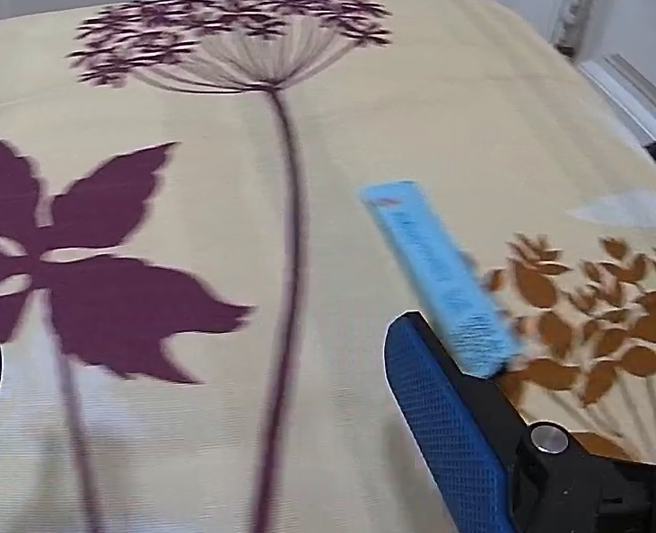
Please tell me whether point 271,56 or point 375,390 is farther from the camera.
Point 271,56.
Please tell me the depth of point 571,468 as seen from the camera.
About 8 centimetres.
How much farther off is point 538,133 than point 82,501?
About 11 centimetres.
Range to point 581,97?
About 26 centimetres.
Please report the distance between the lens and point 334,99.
About 23 centimetres.
